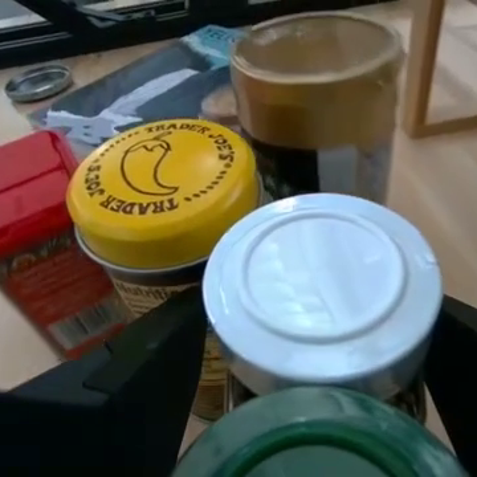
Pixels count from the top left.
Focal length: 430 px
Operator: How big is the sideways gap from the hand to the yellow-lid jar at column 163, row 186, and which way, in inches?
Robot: 1.5 inches left
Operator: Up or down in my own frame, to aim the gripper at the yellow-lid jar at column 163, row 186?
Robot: Up
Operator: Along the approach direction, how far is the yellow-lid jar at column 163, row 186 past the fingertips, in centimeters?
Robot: 1.6 centimeters
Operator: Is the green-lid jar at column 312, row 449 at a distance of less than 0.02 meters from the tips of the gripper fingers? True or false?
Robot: False
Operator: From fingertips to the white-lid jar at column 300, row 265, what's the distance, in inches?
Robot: 1.2 inches
